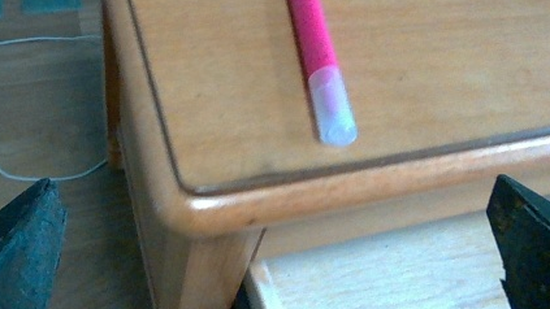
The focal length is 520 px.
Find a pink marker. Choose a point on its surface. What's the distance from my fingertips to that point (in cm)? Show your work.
Where the fingertips would meet: pixel (265, 207), depth ≈ 10.2 cm
Pink marker: pixel (330, 103), depth ≈ 23.9 cm
Forward = object depth − fingertip depth = 23.9 − 10.2 = 13.7 cm
Right of the fingertips ≈ 4.2 cm
Down from the fingertips ≈ -1.9 cm
Straight-line distance = √(forward² + right² + down²) = √(13.7² + 4.2² + (-1.9)²) = 14.5 cm
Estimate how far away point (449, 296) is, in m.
0.399
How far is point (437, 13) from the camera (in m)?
0.329
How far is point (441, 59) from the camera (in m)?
0.295
